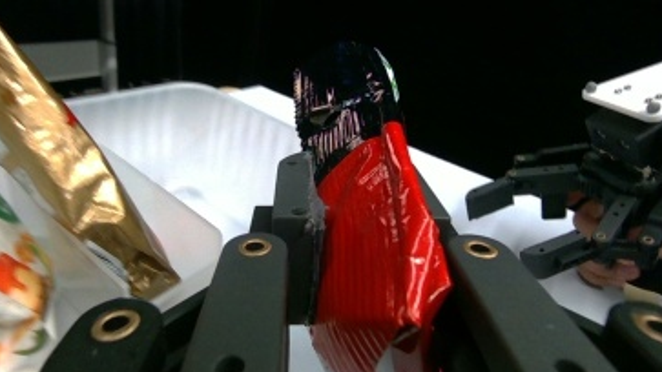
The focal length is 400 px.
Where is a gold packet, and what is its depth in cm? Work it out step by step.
Position in the image: (39, 141)
Opposite edges: (7, 169), (72, 114)
Apparent size = sqrt((72 - 7)**2 + (169 - 114)**2) = 85 px
Actual size ~ 3.5 cm
Depth = focal length * actual size / apparent size = 400 * 3.5 / 85 = 16.5 cm
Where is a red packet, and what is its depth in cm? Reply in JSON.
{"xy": [378, 250], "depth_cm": 7.5}
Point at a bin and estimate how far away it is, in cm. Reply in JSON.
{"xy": [186, 141], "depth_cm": 32.4}
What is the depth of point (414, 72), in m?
1.29
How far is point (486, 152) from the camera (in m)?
1.23
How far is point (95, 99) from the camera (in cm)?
26.7
